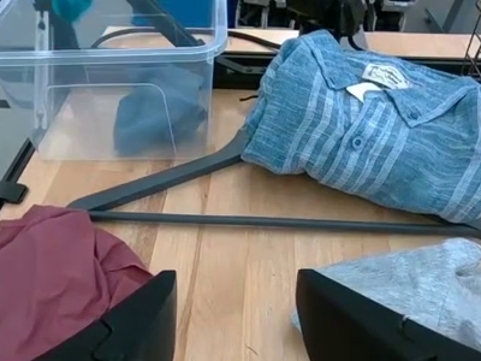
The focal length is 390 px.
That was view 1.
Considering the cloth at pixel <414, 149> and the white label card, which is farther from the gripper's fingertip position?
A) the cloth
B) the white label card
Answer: B
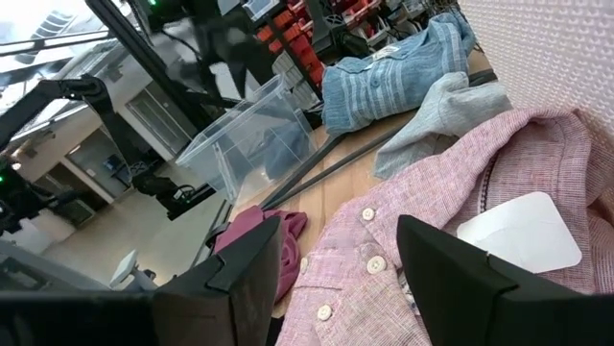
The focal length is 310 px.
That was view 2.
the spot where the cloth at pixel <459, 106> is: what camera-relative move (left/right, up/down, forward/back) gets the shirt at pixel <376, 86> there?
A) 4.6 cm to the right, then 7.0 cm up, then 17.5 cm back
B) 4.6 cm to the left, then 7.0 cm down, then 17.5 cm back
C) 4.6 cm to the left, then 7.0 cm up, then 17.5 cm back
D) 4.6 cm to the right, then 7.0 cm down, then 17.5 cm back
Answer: D
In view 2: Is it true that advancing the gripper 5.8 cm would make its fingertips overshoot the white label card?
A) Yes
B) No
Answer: A
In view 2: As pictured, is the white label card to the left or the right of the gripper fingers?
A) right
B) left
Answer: A
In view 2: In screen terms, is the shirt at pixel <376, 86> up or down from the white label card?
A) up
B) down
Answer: A
